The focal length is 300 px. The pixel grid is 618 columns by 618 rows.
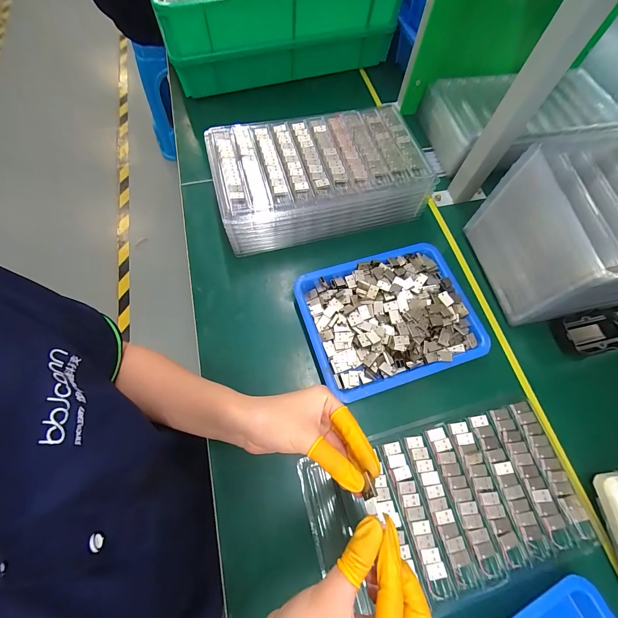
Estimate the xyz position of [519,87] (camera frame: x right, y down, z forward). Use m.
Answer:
(0.243, -0.255, 0.342)

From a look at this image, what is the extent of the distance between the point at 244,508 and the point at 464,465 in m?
0.26

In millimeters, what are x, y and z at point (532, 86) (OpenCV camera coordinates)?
(250, -249, 332)

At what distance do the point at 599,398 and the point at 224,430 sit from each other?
462 millimetres

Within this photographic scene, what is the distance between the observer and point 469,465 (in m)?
0.33

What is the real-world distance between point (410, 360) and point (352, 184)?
0.25 m

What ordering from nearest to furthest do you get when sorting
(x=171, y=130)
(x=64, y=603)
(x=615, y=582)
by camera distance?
(x=64, y=603) < (x=615, y=582) < (x=171, y=130)

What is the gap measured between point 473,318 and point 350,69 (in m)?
0.60

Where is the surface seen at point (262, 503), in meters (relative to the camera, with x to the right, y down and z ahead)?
(-0.056, 0.235, 0.359)

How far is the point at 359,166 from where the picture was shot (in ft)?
1.34

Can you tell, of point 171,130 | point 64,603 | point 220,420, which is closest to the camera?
point 64,603

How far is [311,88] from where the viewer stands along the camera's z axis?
2.088ft

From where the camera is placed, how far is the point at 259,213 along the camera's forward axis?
0.38 metres

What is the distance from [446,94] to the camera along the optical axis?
0.53 metres

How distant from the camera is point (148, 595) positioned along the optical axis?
0.760ft

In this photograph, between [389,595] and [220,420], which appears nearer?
[389,595]

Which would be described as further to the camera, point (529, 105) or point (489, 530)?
point (529, 105)

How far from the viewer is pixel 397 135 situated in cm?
43.4

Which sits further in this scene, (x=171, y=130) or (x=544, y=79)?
(x=171, y=130)

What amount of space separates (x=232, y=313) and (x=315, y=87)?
0.54 m

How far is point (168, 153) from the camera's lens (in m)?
1.55

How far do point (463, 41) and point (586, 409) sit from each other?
625 millimetres

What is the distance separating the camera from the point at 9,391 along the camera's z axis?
0.597ft
